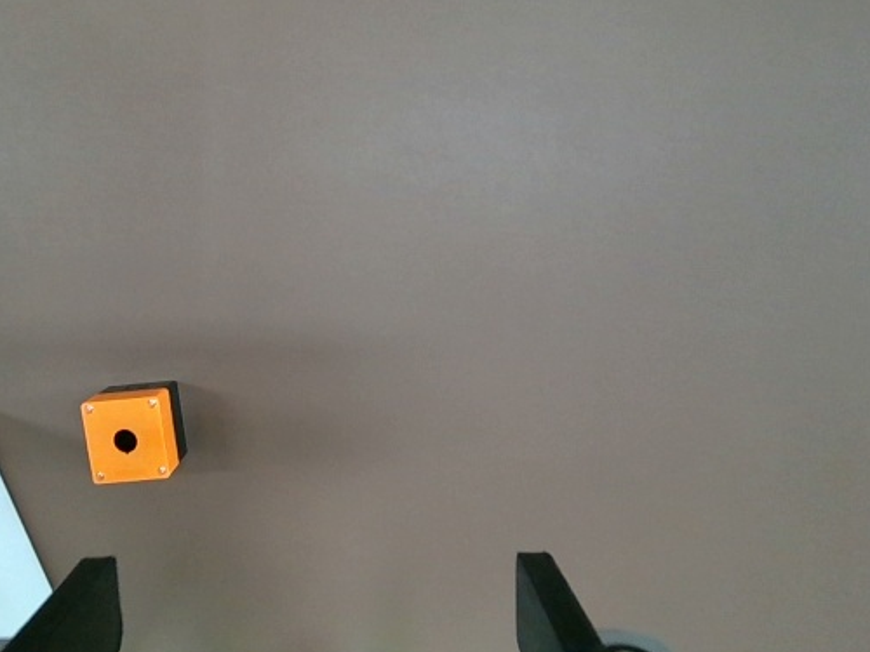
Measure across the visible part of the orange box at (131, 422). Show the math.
True span ≈ 8.6 cm
Edge pixels: (128, 387), (138, 480)
Span in pixels = sqrt((138 - 128)^2 + (480 - 387)^2) = 94 px
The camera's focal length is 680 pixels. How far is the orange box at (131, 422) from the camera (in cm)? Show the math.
Distance from the camera = focal length * true span / span in pixels = 680 * 8.6 / 94 = 62.2 cm
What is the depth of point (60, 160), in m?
0.637
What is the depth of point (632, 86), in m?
0.617
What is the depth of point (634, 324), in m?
0.650
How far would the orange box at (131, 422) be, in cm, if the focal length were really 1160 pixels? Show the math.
Distance from the camera = focal length * true span / span in pixels = 1160 * 8.6 / 94 = 106.1 cm
